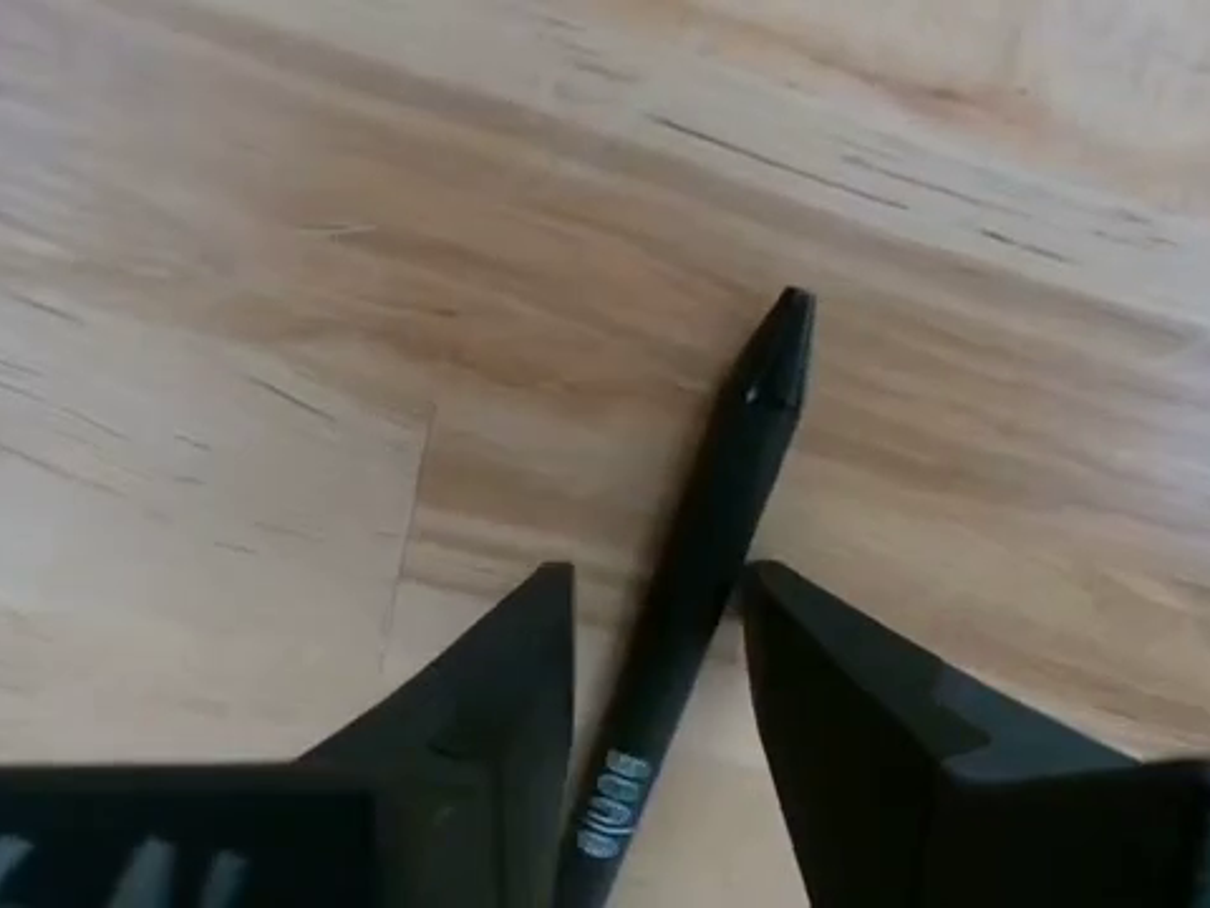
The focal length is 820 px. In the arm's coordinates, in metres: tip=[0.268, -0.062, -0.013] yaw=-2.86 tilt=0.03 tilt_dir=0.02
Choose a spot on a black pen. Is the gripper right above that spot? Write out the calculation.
Black pen: at (754, 419)
Spot straight below the gripper: (669, 593)
Gap right in the image ~ 0.009 m
Gap up in the image ~ 0.025 m
Image right, in the arm's axes = (cos(yaw), sin(yaw)) = (cos(-2.86), sin(-2.86)) = (-0.961, -0.278)
Image up, in the arm's axes = (-sin(yaw), cos(yaw)) = (0.278, -0.961)
Move = gap right * image right + gap up * image up = 0.009 * (-0.961, -0.278) + 0.025 * (0.278, -0.961) = (-0.002, -0.027) m
New position = tip + move = (0.268, -0.062) + (-0.002, -0.027) = (0.266, -0.089) m
Length of the move = sqrt((-0.002)**2 + (-0.027)**2) = 0.027 m
Lined up (within 0.02 m)? 0.027 >= 0.02, so no
